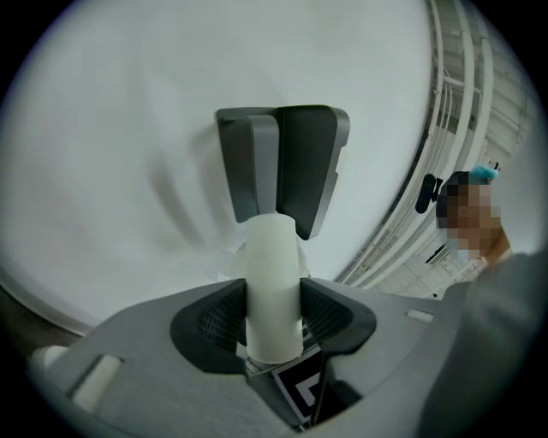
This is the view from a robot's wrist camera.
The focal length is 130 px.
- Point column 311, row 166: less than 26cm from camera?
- yes
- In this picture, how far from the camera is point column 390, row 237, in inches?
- About 57.3in from the camera.
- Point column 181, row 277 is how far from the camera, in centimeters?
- Point column 181, row 277 sits about 23.4cm away.
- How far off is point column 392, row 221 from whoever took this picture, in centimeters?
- 136.8cm or so.
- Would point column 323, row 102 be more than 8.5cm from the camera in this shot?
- yes
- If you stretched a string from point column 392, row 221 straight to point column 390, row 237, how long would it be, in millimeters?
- They're about 242mm apart.
